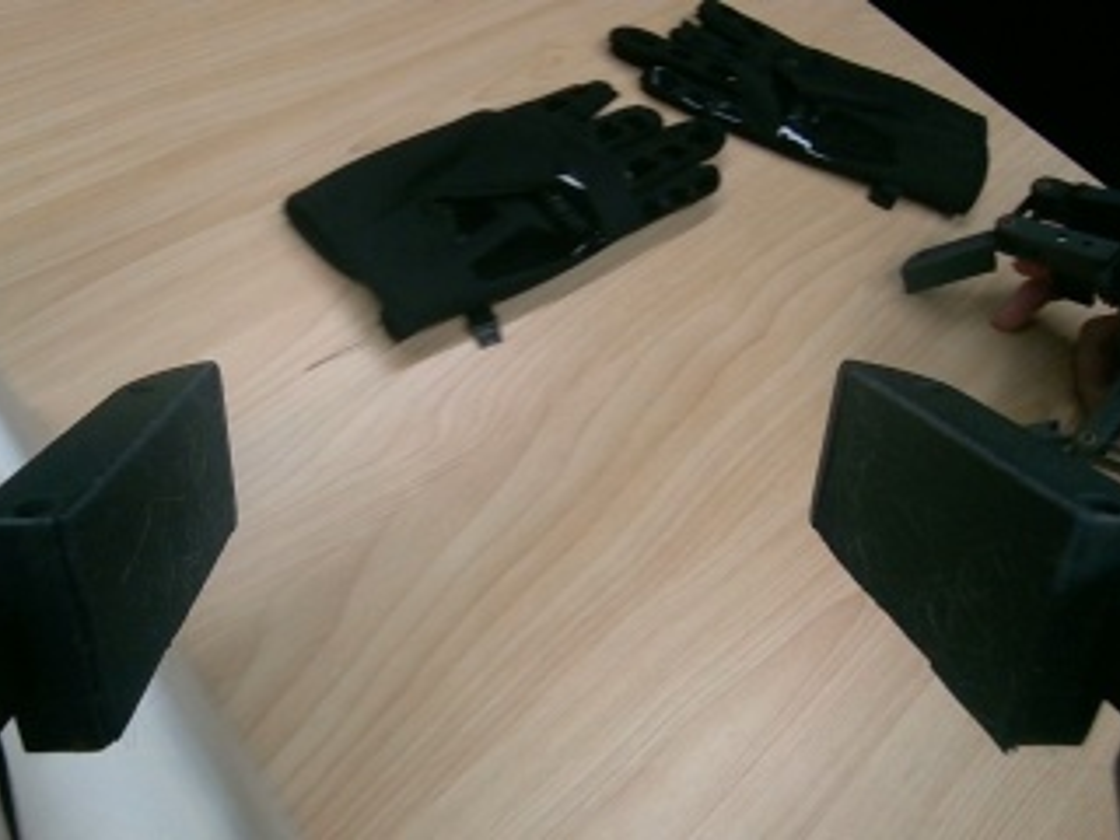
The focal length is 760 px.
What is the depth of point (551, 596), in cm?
28.1
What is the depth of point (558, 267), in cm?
34.1
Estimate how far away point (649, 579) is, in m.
0.291
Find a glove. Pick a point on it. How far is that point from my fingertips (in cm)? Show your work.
Where the fingertips would meet: at (544, 433), depth ~ 11.2 cm
Glove: at (488, 201), depth ~ 34.8 cm
Forward = object depth - fingertip depth = 34.8 - 11.2 = 23.6 cm
Right of the fingertips ~ -0.4 cm
Down from the fingertips ~ -10.2 cm
Distance = sqrt(forward**2 + right**2 + down**2) = sqrt(23.6**2 + (-0.4)**2 + (-10.2)**2) = 25.7 cm
